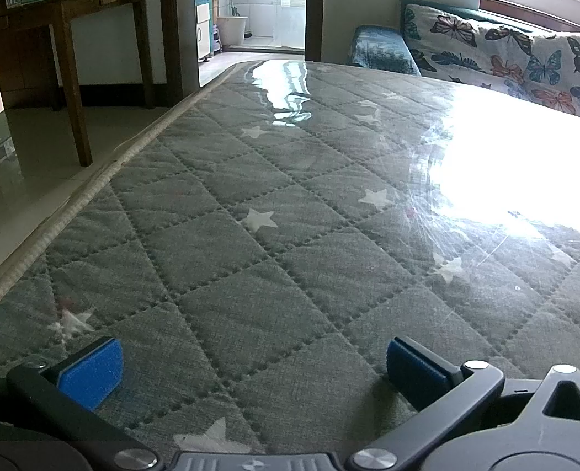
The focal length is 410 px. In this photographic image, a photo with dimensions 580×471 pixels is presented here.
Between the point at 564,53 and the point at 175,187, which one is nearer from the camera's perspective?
the point at 175,187

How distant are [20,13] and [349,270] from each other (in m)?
1.681

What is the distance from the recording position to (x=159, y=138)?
0.318m

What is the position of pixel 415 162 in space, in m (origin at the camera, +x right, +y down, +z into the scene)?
(0.096, -0.055, 0.300)

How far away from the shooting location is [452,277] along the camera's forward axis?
19.8 cm

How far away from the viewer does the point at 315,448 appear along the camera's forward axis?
0.126m

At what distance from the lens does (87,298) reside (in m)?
0.173

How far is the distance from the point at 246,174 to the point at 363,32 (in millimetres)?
1409

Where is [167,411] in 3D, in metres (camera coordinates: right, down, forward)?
(-0.043, 0.063, 0.132)

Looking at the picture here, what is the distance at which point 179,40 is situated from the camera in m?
1.991

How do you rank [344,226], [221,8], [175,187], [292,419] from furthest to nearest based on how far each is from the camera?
1. [221,8]
2. [175,187]
3. [344,226]
4. [292,419]

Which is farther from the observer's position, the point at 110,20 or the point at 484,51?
the point at 110,20

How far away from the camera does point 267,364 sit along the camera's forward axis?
0.153 m

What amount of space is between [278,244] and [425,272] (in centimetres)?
7.6

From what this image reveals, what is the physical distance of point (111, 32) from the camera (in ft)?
6.416

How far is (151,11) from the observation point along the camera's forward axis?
1887mm

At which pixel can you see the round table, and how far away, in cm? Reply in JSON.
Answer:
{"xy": [308, 240], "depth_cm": 21.7}

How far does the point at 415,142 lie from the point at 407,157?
35 millimetres
